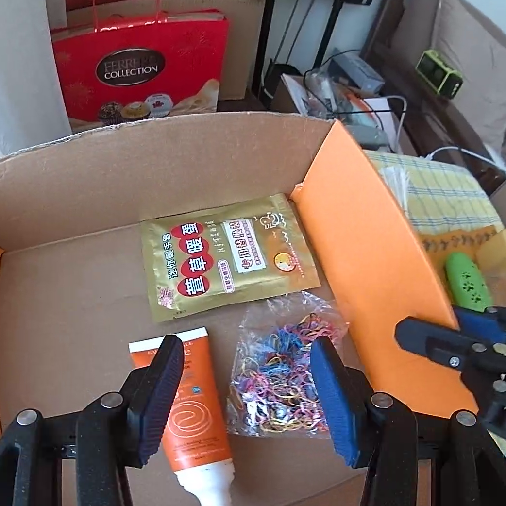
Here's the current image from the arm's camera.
From the image, estimate how long the gold pouch really is. [inches] No need to be exact. Leave out the unit. 5
Of the two, the orange sunscreen tube and the gold pouch, which one is farther back? gold pouch
Can you estimate how far the orange sunscreen tube at (195, 420) is from the orange-walled cardboard box at (370, 264)? [inches] No need to be exact. Leave out the unit. 6
